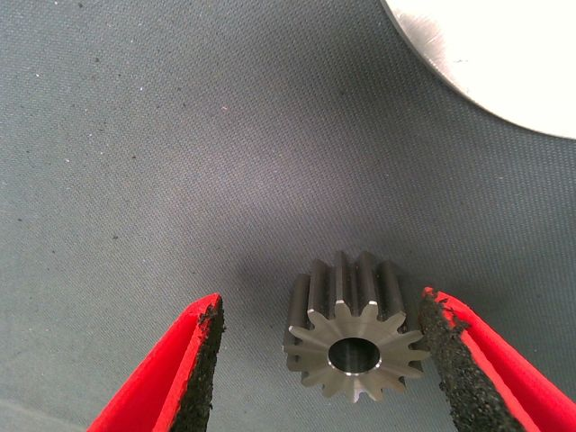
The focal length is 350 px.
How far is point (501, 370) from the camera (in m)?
0.07
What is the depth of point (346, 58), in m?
0.09
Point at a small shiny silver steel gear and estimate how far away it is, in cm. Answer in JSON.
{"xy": [327, 335], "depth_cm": 9.2}
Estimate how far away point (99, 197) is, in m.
0.11
